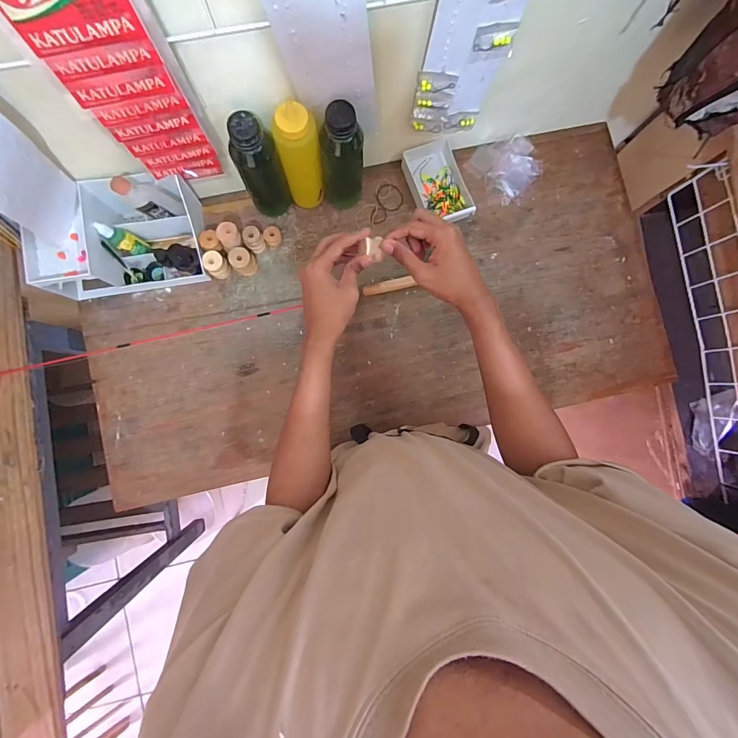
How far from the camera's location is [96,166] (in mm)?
552

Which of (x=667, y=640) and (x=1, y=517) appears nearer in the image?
(x=667, y=640)

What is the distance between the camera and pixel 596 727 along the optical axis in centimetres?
16.2

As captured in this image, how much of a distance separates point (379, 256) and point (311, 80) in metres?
0.230

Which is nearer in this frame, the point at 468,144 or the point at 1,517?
the point at 1,517

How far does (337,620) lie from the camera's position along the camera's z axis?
0.227 meters

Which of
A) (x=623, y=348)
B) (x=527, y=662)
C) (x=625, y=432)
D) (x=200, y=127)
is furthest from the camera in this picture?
(x=625, y=432)

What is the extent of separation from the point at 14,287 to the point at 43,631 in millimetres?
491

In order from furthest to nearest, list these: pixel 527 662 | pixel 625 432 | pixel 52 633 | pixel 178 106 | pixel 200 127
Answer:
1. pixel 625 432
2. pixel 52 633
3. pixel 200 127
4. pixel 178 106
5. pixel 527 662

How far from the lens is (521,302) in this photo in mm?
662

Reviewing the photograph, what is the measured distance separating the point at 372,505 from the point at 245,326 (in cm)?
43.4

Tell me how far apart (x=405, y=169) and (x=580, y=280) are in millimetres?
371

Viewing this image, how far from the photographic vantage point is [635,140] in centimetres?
74.9

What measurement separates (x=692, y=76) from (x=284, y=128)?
0.507 meters

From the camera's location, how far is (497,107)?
593mm

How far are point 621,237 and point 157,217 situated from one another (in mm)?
790

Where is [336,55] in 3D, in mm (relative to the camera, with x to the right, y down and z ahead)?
(-37, -357, 428)

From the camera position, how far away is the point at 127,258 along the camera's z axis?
1.988ft

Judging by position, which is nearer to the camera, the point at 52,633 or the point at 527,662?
the point at 527,662

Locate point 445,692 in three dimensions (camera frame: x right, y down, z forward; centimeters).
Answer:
(3.8, 16.1, 18.7)

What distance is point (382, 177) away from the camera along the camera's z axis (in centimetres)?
67.1

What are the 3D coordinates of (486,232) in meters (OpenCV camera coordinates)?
(0.208, -0.243, 0.668)

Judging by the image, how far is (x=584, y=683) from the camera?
6.92 inches
